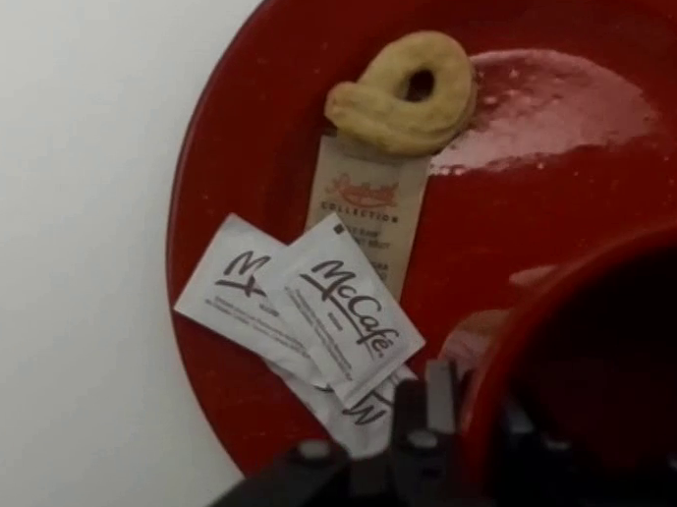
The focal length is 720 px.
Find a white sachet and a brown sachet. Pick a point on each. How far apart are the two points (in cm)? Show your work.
White sachet: at (343, 310), depth ≈ 26.6 cm
Brown sachet: at (368, 205), depth ≈ 27.0 cm
Gap in the image plane ≈ 4.1 cm
Depth gap = 27.0 − 26.6 = 0.4 cm
Straight-line distance = √(gap in the image plane² + depth gap²) = √(4.1² + 0.4²) = 4.1 cm
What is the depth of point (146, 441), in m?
0.298
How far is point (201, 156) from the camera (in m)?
0.257
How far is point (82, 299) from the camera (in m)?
0.291
